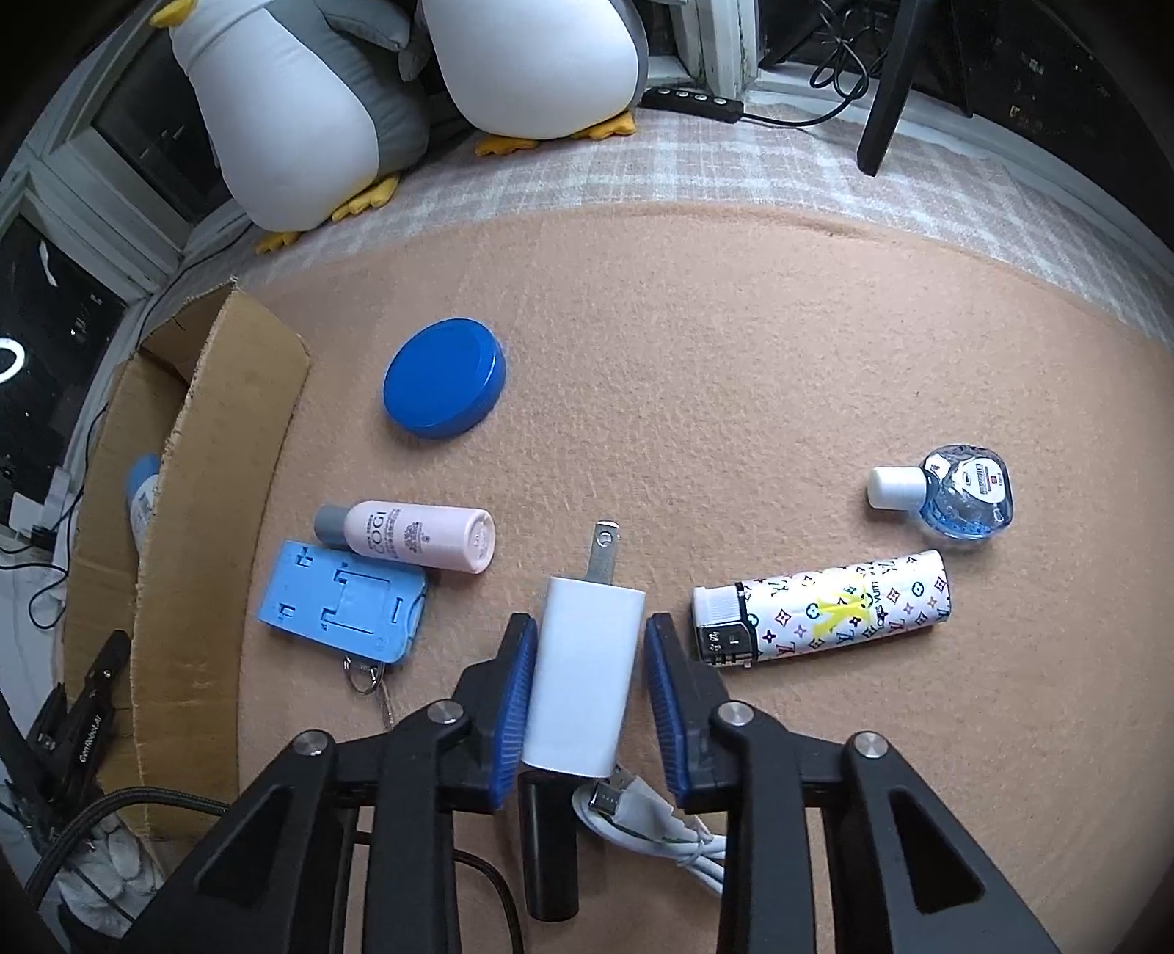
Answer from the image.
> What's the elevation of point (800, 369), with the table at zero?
0.000 m.
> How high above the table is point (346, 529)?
0.017 m.
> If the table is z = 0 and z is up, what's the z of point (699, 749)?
0.055 m.
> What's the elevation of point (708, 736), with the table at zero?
0.053 m.
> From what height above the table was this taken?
0.138 m.
